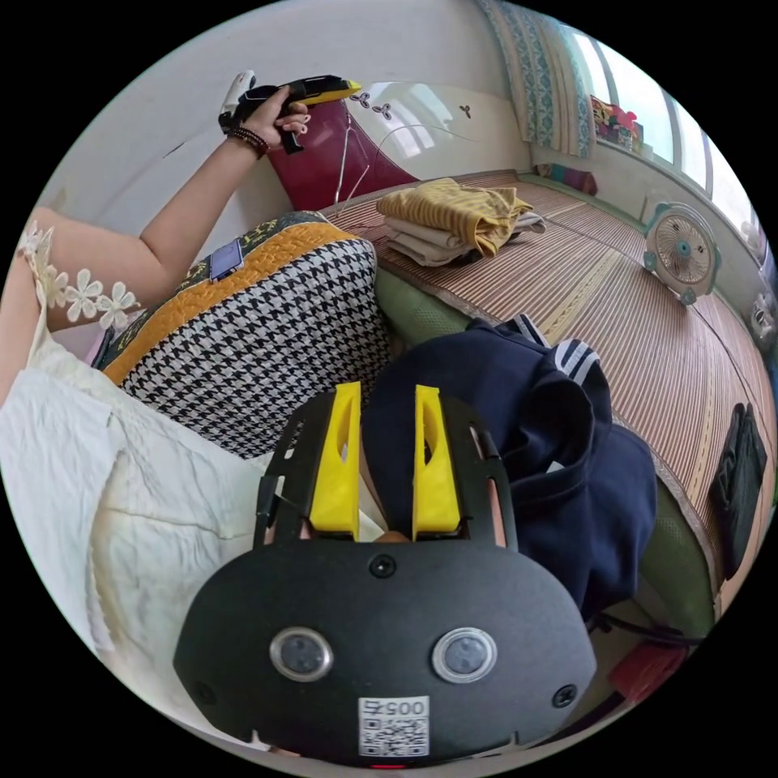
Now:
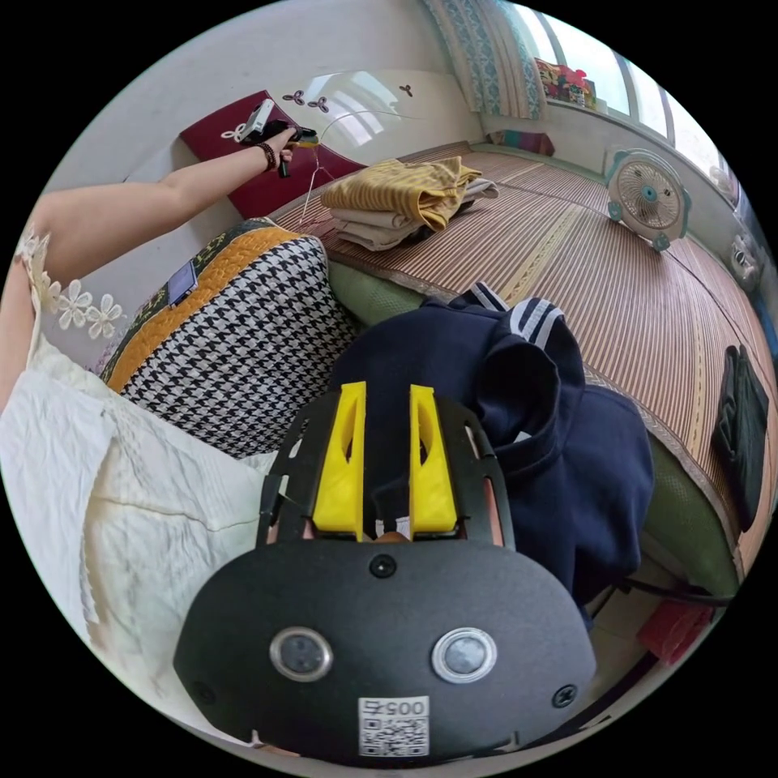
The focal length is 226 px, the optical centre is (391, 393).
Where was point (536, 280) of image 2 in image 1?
[573, 320]
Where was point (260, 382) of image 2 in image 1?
[290, 372]
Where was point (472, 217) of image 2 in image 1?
[519, 248]
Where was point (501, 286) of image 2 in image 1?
[541, 320]
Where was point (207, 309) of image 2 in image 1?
[253, 290]
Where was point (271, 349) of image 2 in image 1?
[308, 343]
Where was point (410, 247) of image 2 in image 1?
[458, 268]
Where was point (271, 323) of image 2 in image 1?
[313, 317]
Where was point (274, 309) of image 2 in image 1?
[319, 303]
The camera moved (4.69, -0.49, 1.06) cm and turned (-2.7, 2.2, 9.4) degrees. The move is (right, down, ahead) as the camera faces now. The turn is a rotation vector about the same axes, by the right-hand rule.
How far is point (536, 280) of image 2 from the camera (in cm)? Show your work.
In image 1: (573, 320)
Lens distortion: too large to triangulate
Depth: about 35.0 cm
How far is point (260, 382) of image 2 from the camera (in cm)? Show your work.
In image 1: (290, 372)
Lens distortion: too large to triangulate
Depth: about 50.1 cm
